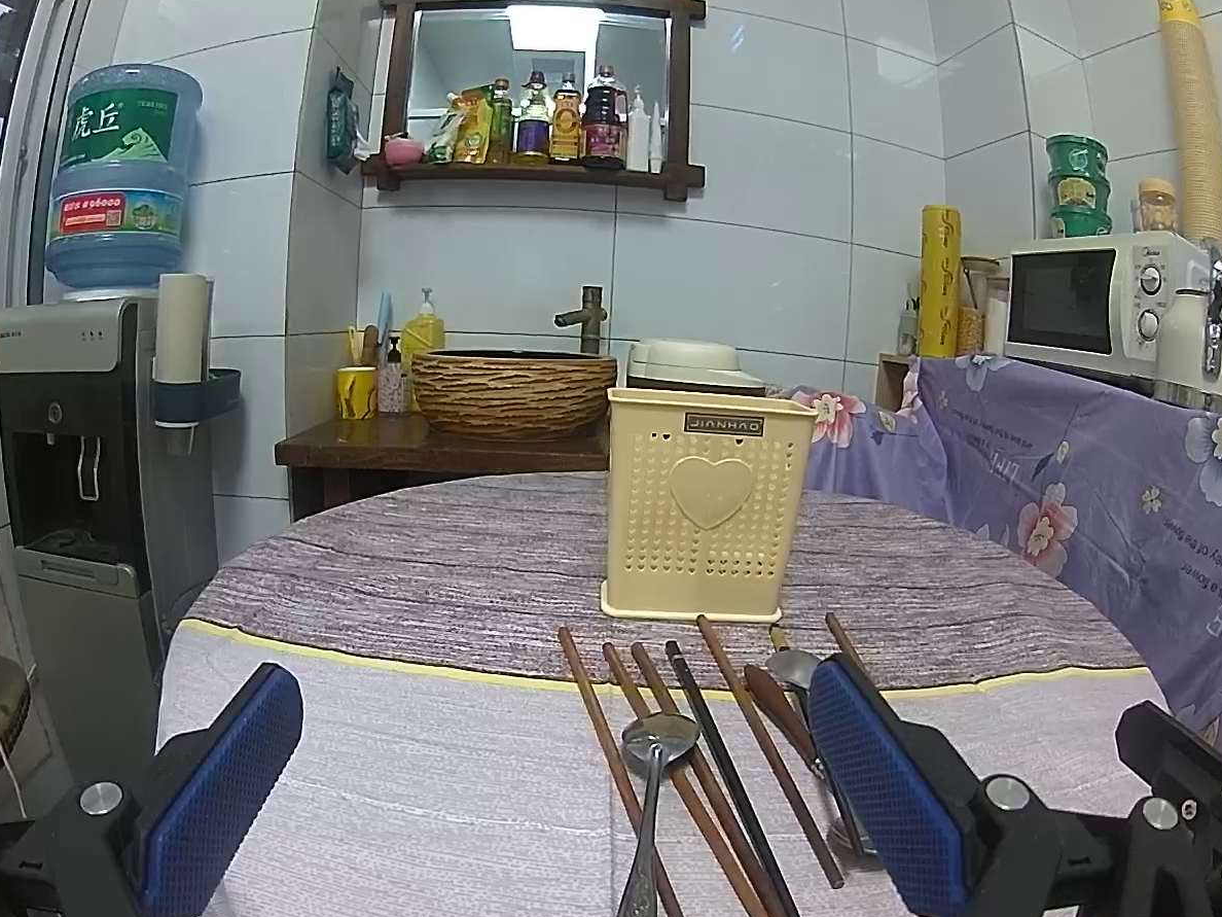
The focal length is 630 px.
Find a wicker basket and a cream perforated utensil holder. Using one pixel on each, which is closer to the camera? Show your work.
Wicker basket: pixel (499, 394), depth ≈ 102.7 cm
Cream perforated utensil holder: pixel (705, 468), depth ≈ 41.1 cm
Depths: 41.1 < 102.7
Closer: cream perforated utensil holder
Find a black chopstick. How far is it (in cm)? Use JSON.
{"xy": [676, 655], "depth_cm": 37.8}
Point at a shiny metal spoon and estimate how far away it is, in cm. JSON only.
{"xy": [658, 738], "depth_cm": 29.0}
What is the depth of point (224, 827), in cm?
7.3
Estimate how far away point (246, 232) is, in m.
0.978
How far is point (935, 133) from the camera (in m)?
1.282
